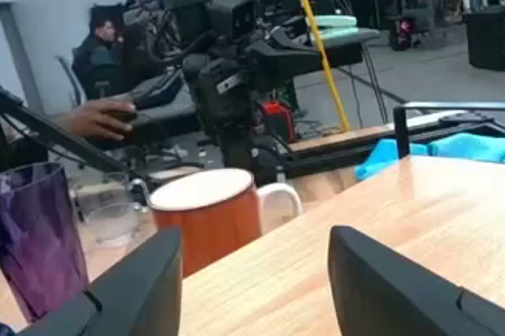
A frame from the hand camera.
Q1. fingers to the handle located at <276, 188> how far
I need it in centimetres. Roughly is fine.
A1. 34 cm.

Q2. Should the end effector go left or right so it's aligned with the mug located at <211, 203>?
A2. Left.

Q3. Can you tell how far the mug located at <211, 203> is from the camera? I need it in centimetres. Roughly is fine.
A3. 40 cm.

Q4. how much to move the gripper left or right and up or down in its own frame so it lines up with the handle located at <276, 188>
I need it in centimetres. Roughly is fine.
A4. Right: 4 cm, down: 12 cm.

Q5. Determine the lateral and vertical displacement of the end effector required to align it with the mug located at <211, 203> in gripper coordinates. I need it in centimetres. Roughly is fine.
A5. Left: 2 cm, down: 12 cm.

